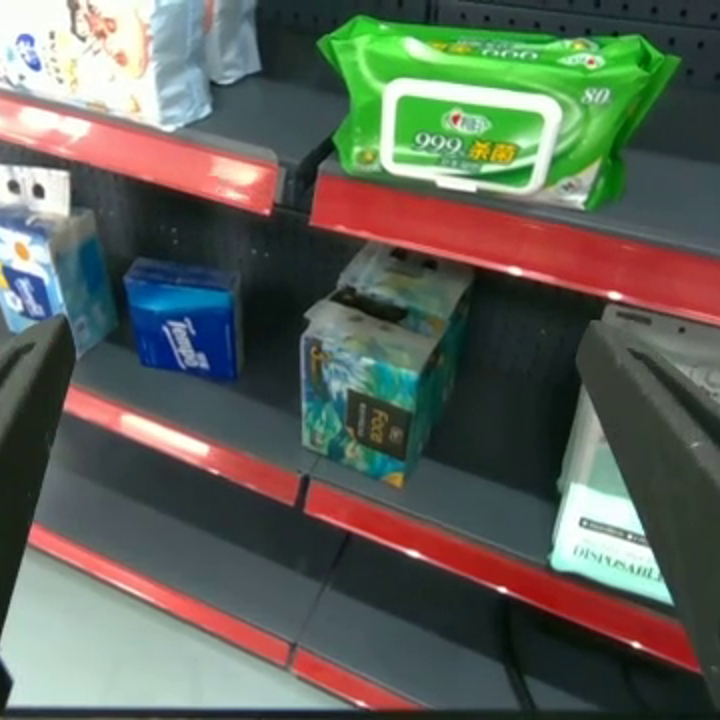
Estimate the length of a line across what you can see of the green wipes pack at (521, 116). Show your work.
Actual span ≈ 19.1 cm
Endpoints: (348, 105), (638, 124)
Span in pixels = √((638 - 348)² + (124 - 105)²) = 291 px
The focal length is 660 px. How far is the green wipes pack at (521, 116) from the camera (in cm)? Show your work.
Distance from the camera = focal length × actual span / span in pixels = 660 × 19.1 / 291 = 43.3 cm
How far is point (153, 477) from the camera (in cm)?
132.2
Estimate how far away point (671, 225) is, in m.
0.443
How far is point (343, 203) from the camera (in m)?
0.519
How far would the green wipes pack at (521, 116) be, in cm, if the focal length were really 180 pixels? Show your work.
Distance from the camera = focal length × actual span / span in pixels = 180 × 19.1 / 291 = 11.8 cm
